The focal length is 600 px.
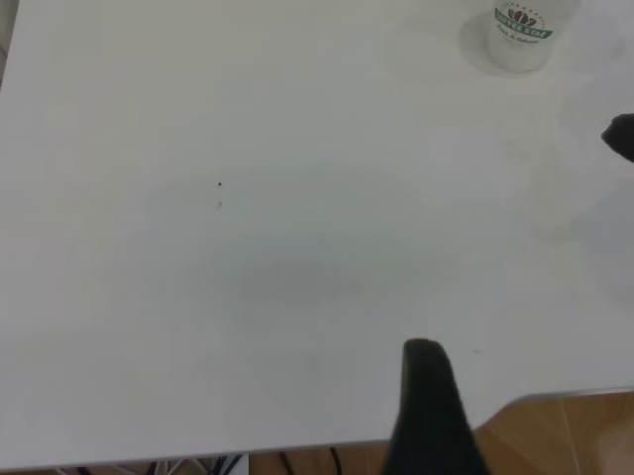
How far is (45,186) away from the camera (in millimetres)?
553

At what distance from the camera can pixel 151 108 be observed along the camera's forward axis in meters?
0.591

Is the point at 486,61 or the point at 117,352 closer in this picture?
the point at 117,352

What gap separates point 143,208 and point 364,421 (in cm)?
48.1

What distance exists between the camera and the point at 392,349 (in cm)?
11.9

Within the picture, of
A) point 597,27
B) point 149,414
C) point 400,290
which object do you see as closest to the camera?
point 149,414

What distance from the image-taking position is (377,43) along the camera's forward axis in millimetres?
623

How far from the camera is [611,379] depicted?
18.52 inches

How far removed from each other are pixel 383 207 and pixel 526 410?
0.906 m

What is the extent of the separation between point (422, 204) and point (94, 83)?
344 millimetres

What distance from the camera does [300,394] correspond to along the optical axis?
468 mm

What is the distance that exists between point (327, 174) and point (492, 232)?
155 mm

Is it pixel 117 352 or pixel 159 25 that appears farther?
pixel 159 25

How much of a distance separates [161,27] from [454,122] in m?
0.317

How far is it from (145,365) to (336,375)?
0.151 meters

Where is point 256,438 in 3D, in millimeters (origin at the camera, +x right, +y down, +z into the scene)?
(-50, 145, 455)

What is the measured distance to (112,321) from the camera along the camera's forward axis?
1.629ft

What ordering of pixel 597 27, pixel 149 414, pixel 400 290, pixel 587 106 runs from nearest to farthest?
pixel 149 414
pixel 400 290
pixel 587 106
pixel 597 27

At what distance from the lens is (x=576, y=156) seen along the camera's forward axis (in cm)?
55.9

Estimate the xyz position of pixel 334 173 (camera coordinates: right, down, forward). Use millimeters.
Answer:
(10, -65, 555)

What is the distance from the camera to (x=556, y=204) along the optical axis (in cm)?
53.8

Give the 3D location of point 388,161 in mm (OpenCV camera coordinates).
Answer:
(60, -77, 560)

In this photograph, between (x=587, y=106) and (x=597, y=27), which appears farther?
(x=597, y=27)
